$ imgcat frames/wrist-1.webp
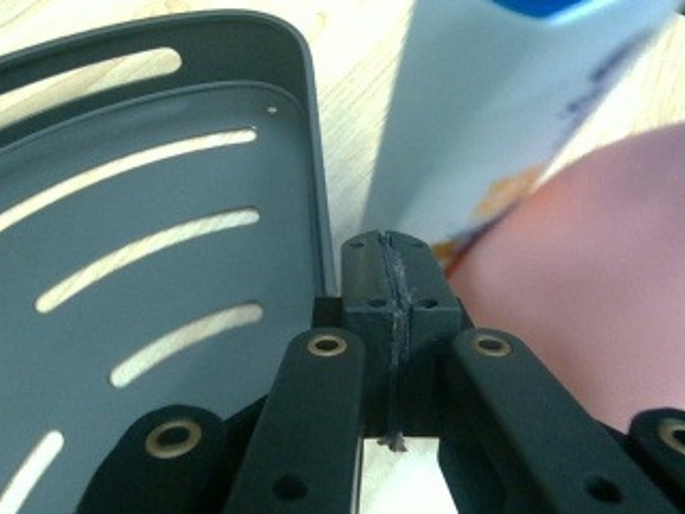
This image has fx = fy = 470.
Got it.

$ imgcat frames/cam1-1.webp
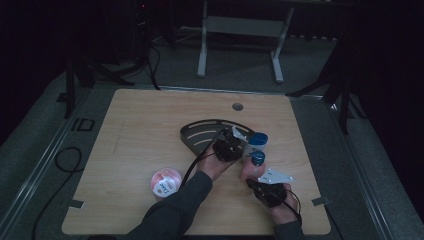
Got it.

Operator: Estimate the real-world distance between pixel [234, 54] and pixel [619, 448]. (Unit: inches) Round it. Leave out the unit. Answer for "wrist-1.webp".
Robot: 7
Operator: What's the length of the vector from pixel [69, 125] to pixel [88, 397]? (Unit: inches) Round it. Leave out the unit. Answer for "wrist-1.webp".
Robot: 4
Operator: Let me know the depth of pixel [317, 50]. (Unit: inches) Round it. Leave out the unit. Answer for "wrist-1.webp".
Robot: 9
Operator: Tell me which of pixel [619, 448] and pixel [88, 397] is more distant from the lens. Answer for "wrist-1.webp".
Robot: pixel [88, 397]
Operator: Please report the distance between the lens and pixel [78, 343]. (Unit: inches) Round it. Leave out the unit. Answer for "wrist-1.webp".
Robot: 6
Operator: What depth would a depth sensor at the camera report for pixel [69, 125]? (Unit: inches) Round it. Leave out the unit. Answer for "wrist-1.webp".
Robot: 8
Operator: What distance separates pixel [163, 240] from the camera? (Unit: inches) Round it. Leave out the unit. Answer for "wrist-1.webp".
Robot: 7
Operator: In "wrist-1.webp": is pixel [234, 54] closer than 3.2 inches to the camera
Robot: No.
